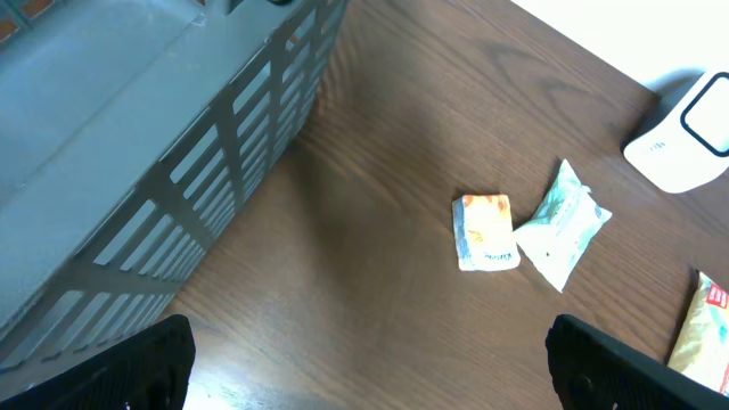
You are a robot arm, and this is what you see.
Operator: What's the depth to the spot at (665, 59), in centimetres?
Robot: 47.5
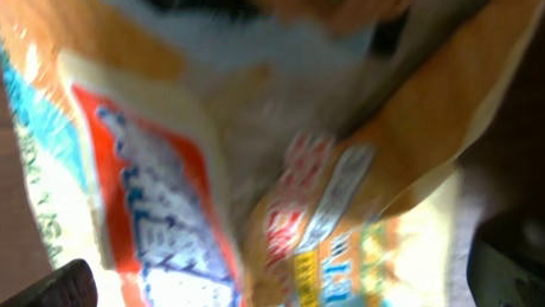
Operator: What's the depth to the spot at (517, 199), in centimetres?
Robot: 8.7
